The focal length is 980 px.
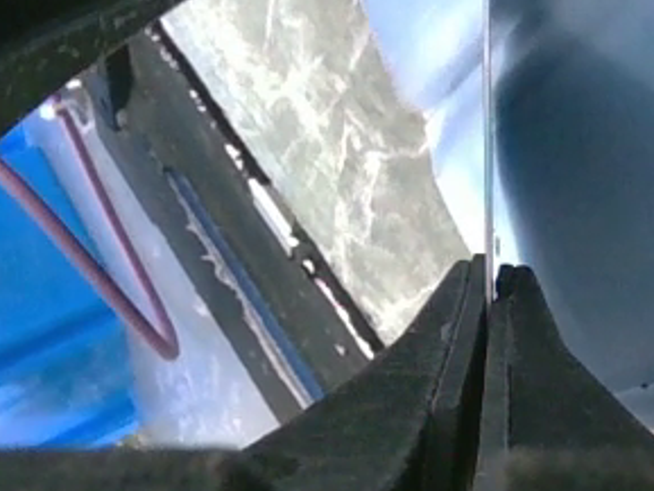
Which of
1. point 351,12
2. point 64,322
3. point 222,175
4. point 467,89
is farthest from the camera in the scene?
point 64,322

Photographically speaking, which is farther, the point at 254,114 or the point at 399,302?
the point at 254,114

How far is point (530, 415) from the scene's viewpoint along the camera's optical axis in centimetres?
8.7

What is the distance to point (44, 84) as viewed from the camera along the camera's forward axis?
16.5 centimetres

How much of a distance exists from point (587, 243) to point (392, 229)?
0.095 metres

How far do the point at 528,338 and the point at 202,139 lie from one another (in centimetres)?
27.2

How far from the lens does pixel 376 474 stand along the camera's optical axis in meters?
0.073

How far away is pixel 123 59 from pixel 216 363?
0.478 ft

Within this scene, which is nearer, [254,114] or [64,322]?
[254,114]

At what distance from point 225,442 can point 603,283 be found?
0.397m

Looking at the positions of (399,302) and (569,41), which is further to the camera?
(399,302)

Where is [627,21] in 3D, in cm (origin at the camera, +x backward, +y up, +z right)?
(-13.3, 3.2, 4.3)

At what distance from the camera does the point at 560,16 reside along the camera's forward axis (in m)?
0.147

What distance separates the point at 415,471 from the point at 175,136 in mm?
336

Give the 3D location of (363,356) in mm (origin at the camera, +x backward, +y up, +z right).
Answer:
(-308, -34, 12)

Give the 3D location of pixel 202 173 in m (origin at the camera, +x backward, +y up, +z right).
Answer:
(-0.385, 0.028, -0.045)

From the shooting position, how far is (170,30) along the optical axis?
1.165 feet

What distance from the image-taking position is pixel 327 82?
0.833 ft

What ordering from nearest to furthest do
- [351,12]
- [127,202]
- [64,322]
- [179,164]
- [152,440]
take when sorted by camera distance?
[351,12] → [179,164] → [127,202] → [64,322] → [152,440]

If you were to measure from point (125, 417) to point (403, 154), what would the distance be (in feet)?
1.956

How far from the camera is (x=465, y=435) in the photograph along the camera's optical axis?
8.6 centimetres

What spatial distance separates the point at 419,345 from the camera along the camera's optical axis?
0.108 metres

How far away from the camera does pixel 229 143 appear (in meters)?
0.343
